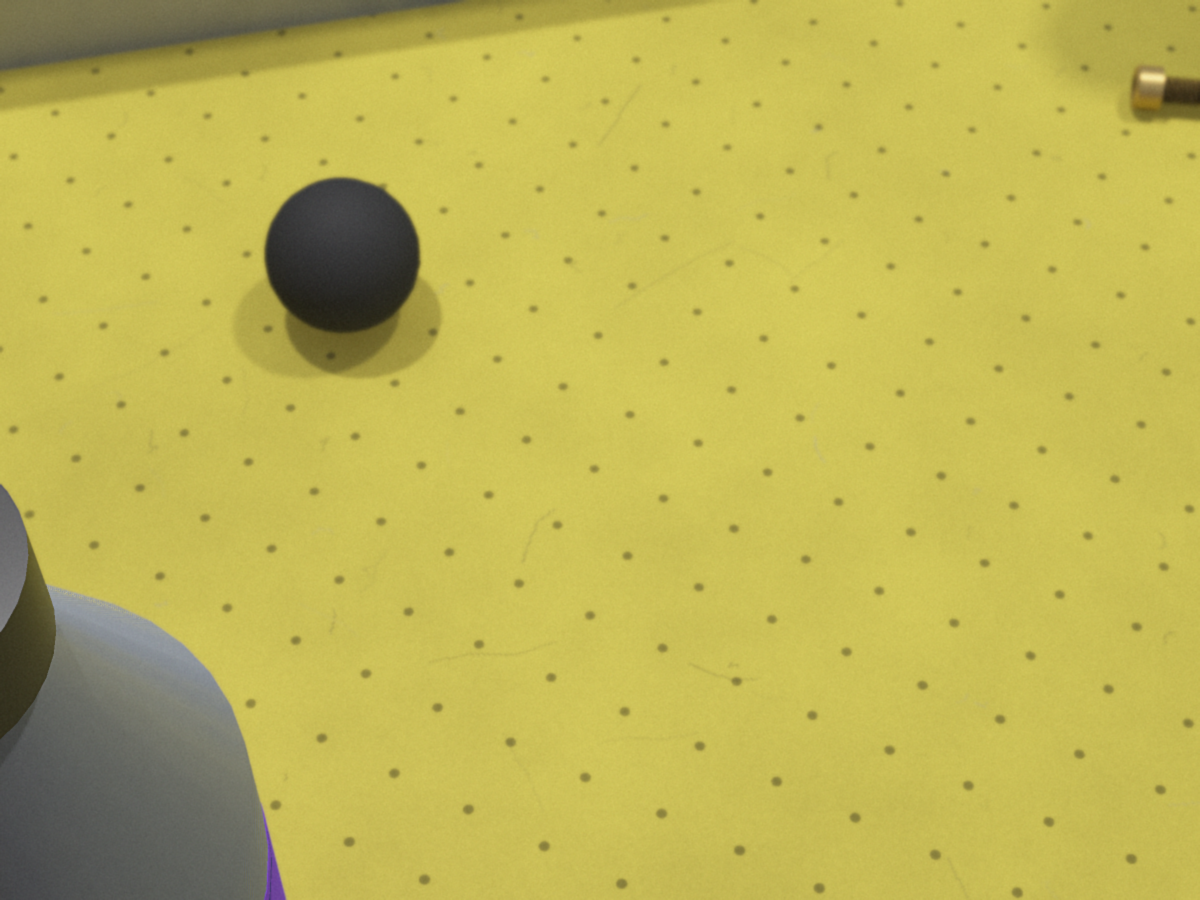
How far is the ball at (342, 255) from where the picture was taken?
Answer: It's about 39.4 cm away.
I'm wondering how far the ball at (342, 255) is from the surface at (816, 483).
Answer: Around 9.5 cm.
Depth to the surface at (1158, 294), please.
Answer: 42.3 cm, roughly.
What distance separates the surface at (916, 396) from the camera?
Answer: Approximately 40.8 cm.
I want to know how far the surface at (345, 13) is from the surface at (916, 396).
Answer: 15.2 cm
